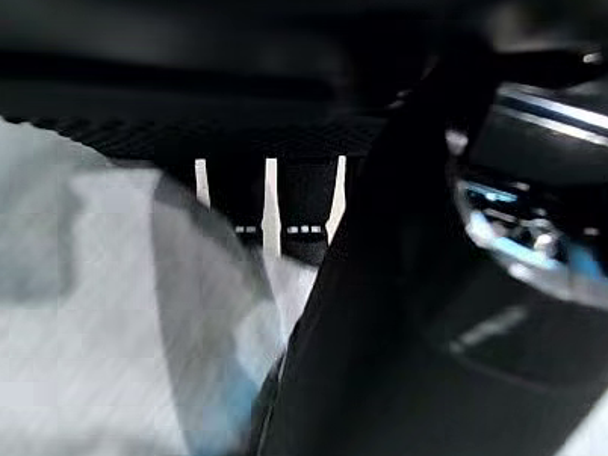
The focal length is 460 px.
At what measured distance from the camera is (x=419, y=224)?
0.193ft

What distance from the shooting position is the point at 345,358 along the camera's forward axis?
0.236 ft

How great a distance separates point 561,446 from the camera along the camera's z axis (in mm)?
72

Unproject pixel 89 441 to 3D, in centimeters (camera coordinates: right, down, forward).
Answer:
(-4.1, 4.1, 8.8)

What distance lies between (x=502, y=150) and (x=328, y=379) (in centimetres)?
4.4

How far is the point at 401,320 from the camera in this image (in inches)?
2.46

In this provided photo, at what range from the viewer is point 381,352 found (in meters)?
0.07

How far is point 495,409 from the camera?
63 mm

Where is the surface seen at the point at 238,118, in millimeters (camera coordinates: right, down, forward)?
(-11, -18, 75)

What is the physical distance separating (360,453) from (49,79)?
2.88 inches

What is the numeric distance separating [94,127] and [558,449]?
9.0 cm

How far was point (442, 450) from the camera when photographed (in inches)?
2.72

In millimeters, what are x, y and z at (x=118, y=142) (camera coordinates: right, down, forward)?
(-37, -17, 87)

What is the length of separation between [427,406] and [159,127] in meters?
0.06

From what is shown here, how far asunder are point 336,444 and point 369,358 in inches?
0.79

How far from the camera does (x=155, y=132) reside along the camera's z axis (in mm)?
83

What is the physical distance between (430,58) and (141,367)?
0.253 feet

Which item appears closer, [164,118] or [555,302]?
[555,302]

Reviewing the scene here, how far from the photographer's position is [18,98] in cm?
6.3
